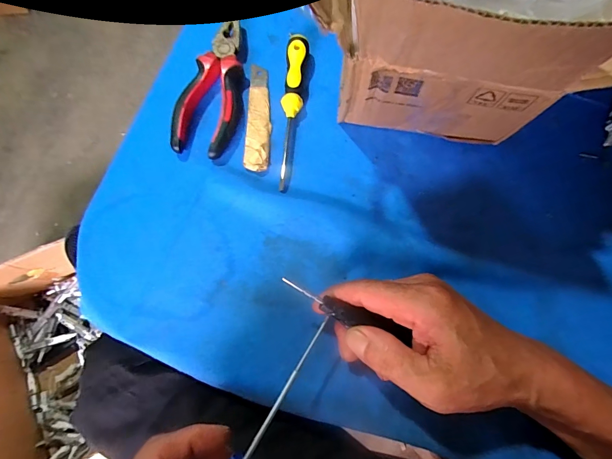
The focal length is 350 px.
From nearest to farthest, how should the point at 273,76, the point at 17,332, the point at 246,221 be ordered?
the point at 246,221 → the point at 273,76 → the point at 17,332

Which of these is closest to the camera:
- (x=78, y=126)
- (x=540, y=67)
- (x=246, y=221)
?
(x=540, y=67)

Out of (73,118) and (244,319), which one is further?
(73,118)

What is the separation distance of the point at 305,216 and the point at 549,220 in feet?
0.720

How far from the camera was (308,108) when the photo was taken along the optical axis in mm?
344

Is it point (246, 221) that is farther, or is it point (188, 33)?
point (188, 33)

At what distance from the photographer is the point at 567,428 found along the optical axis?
0.713ft

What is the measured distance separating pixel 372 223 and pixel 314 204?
2.15 inches

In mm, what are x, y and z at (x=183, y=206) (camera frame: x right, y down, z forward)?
(-110, -21, 317)

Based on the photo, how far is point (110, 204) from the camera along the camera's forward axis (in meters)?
0.317

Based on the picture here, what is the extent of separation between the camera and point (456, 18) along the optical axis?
169mm

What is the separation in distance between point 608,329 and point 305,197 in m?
0.273

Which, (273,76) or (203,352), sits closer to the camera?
(203,352)

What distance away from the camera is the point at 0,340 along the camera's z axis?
2.662ft

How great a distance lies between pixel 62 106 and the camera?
3.527 feet

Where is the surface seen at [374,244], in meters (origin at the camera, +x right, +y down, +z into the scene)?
(0.060, 0.013, 0.300)

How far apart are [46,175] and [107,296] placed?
37.75 inches

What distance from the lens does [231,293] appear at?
293mm

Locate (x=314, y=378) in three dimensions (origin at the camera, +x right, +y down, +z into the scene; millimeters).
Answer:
(7, 117, 272)

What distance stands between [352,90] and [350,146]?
62 millimetres

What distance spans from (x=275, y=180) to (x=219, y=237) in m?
0.072

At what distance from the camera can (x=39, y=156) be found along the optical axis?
1.025m

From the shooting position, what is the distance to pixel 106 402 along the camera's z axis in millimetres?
279
